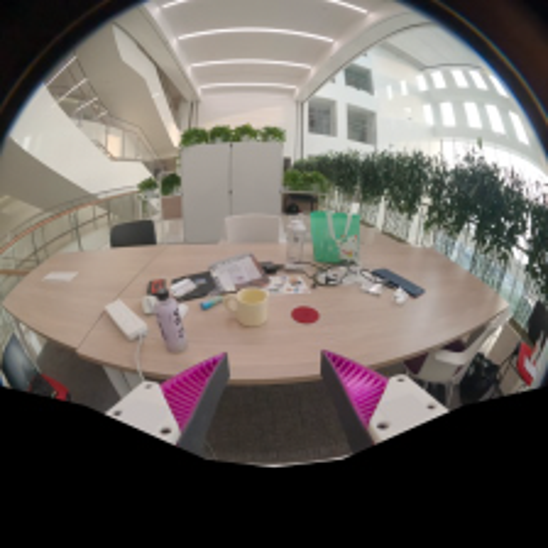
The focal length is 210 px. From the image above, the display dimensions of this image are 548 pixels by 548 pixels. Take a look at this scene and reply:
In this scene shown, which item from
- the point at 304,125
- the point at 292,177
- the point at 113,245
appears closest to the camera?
the point at 113,245

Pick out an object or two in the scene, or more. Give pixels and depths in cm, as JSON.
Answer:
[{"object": "desk", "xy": [368, 326], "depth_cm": 62.1}, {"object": "green pitcher", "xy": [331, 236], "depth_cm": 103.4}]

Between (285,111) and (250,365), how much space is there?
8.407 metres

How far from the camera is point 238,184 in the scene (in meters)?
2.970

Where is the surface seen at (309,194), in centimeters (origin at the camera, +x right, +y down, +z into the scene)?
(57.5, -132.1, 341.3)

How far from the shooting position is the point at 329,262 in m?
1.091

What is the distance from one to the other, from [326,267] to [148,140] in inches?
269.86

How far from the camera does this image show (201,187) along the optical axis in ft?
9.516

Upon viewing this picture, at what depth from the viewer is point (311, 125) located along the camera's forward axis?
6131 mm

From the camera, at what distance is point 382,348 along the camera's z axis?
523 millimetres

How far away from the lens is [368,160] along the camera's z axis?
3327 millimetres

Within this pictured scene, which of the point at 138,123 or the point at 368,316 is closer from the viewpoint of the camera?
the point at 368,316

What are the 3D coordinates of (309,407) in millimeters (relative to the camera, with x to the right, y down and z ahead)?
(236, 931, 1254)

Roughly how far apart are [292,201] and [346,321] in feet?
10.356

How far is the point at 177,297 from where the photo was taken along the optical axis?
2.384 feet

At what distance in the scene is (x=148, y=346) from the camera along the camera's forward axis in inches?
19.29

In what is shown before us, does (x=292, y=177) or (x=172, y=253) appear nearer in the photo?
(x=172, y=253)

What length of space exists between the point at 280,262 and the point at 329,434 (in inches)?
44.42
